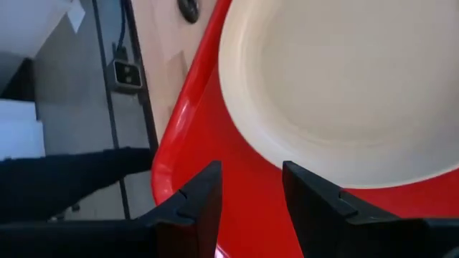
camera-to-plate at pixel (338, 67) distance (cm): 22
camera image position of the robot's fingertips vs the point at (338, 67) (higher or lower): lower
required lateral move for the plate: right
